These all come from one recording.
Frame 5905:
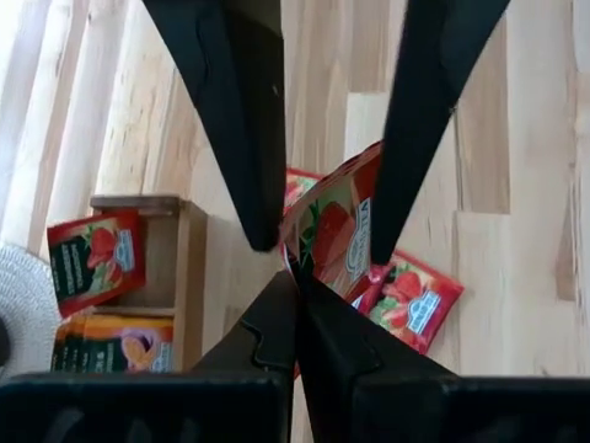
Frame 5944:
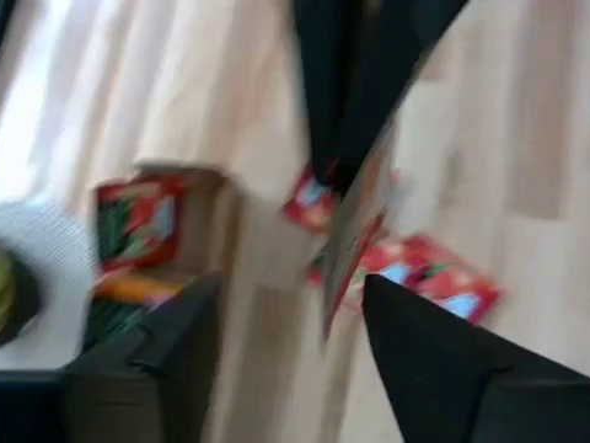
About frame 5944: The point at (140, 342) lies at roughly 6 centimetres from the camera.
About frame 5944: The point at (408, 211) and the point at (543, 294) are 11 centimetres apart.
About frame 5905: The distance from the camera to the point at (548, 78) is 35 centimetres.
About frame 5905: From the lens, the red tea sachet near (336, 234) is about 12 centimetres away.
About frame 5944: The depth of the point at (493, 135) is 33 centimetres.
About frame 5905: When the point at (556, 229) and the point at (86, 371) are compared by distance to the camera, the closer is the point at (86, 371).
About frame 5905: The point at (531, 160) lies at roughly 33 centimetres from the camera.
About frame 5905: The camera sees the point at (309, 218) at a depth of 11 centimetres.
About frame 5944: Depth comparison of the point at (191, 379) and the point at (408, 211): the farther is the point at (408, 211).
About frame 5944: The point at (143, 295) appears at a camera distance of 26 centimetres.
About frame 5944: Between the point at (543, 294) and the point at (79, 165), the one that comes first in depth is the point at (543, 294).
